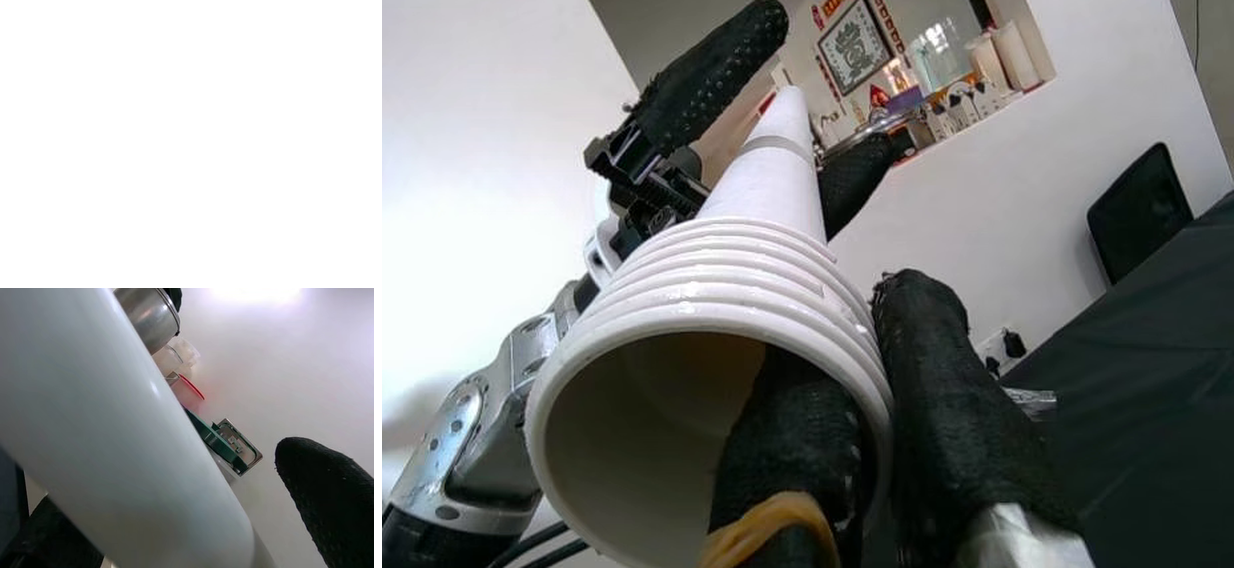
the leg at 106,439–the spot at pixel 192,537 distance: 3.7 cm
the leg at 106,439 camera depth: 6.3 cm
measured distance the spot at pixel 239,527 to the spot at pixel 59,495: 5.3 cm
the spot at pixel 9,484 camera range: 35.9 cm
